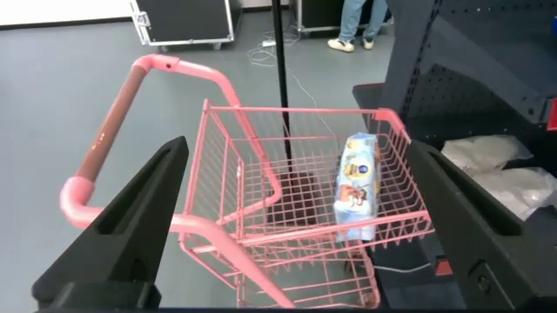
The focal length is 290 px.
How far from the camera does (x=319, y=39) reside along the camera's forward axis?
2.478m

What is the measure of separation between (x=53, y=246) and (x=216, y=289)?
32.17 inches

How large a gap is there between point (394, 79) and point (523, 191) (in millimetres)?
360

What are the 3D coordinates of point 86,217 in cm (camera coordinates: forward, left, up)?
(35.6, 23.6, -7.2)

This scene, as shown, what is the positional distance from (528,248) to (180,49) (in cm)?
273.9

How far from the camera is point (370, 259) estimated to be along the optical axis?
102.2cm

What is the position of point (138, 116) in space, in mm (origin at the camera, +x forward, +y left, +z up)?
(1896, 909, 284)

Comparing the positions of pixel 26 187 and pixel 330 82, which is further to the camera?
pixel 330 82

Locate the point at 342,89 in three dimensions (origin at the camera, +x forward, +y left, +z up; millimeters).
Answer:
(2022, -465, 499)

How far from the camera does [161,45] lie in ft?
8.234

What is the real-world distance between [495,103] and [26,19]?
3719mm

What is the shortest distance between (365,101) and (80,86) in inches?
84.43

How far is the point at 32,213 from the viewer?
142.6 centimetres

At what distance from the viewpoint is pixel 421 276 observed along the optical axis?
0.989 m

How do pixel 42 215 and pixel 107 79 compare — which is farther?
pixel 107 79

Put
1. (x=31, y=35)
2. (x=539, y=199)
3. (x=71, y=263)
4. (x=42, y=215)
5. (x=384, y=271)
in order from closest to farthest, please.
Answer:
(x=71, y=263) < (x=539, y=199) < (x=384, y=271) < (x=42, y=215) < (x=31, y=35)

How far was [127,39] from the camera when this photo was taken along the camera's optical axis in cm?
262.2

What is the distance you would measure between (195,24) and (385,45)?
5.086 feet

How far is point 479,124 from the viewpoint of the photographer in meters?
0.745

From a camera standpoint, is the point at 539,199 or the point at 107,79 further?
the point at 107,79

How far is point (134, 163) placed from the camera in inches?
63.88

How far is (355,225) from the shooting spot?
461mm

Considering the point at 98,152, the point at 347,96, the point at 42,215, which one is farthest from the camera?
the point at 347,96
